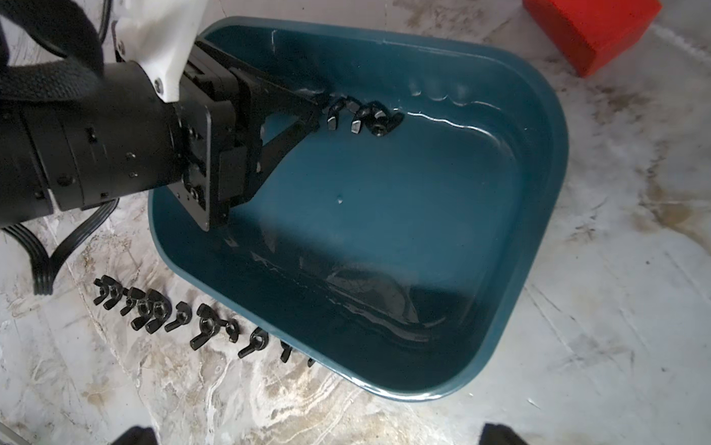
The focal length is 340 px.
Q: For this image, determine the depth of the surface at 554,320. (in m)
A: around 0.206m
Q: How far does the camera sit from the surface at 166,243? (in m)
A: around 0.232m
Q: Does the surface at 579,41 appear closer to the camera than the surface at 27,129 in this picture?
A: nope
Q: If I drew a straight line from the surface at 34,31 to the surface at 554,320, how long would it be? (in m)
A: around 0.257m
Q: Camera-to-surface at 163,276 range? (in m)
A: around 0.321m
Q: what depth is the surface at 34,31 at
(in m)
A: around 0.092m
